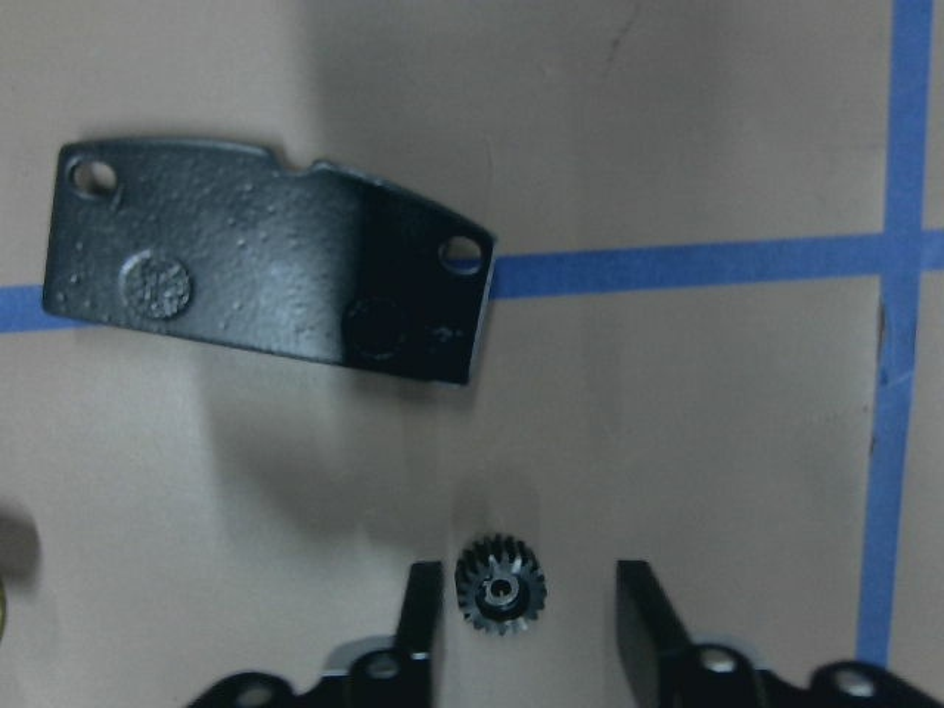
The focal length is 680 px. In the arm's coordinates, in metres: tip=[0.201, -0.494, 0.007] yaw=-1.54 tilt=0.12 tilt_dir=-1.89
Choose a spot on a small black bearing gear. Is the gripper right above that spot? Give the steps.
Small black bearing gear: at (499, 575)
Going straight down, the gripper lands at: (524, 588)
Gap right in the picture ≈ -0.006 m
Gap up in the picture ≈ 0.003 m
Picture right, in the arm's axes = (cos(yaw), sin(yaw)) = (cos(-1.54), sin(-1.54)) = (0.031, -1.000)
Picture up, in the arm's axes = (-sin(yaw), cos(yaw)) = (1.000, 0.031)
Move = gap right * picture right + gap up * picture up = -0.006 * (0.031, -1.000) + 0.003 * (1.000, 0.031) = (0.003, 0.006) m
New position = tip + move = (0.201, -0.494) + (0.003, 0.006) = (0.204, -0.488) m
Distance to move = sqrt(0.003^2 + 0.006^2) = 0.007 m
Lined up (within 0.02 m)? 0.007 < 0.02, so yes
